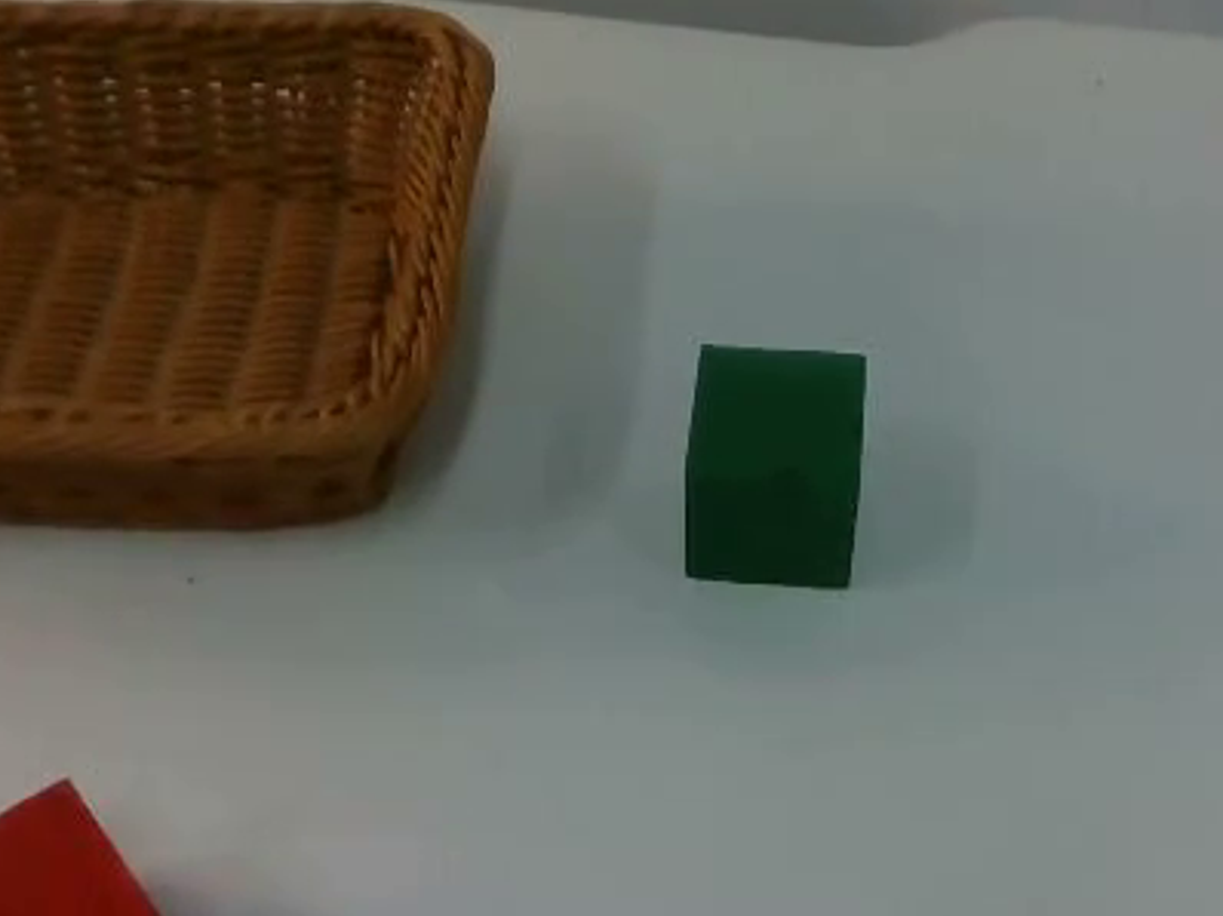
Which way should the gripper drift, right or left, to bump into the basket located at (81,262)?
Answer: left
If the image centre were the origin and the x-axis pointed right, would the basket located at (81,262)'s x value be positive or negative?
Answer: negative
